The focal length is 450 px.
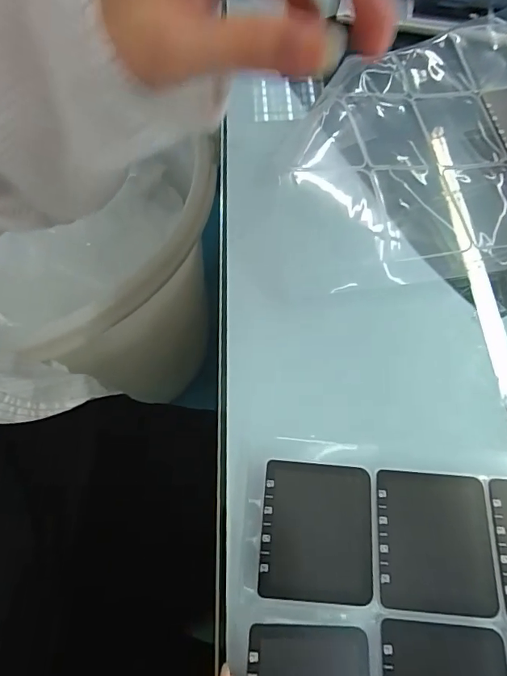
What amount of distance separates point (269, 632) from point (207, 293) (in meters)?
0.679

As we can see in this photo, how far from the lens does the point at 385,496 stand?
0.716 feet

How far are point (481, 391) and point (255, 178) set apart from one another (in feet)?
0.542

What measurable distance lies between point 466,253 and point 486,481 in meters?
0.124

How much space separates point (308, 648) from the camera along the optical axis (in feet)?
0.634

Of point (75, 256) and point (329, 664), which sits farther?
point (75, 256)

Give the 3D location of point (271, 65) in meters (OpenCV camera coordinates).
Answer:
(0.007, -0.104, 0.163)

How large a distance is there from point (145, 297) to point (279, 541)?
1.172 ft

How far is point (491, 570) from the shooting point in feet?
0.674

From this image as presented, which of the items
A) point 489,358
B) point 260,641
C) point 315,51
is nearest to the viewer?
point 315,51

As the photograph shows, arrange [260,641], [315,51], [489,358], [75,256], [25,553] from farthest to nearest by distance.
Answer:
1. [75,256]
2. [25,553]
3. [489,358]
4. [260,641]
5. [315,51]

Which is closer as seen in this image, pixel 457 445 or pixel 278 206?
pixel 457 445

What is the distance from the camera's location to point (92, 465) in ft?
1.242

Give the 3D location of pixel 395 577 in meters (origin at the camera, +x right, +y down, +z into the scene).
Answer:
(0.063, 0.104, 0.206)

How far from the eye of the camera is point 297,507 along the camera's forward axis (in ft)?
0.712

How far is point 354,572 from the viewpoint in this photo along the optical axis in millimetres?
208

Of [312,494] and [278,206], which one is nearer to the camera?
[312,494]

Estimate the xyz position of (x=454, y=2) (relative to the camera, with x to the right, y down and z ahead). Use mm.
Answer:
(164, -275, 342)

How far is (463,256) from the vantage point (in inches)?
10.18

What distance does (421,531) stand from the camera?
0.697ft

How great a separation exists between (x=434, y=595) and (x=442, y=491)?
1.67 inches

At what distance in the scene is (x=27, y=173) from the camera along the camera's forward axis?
0.241 meters

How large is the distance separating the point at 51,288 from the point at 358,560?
1.968ft
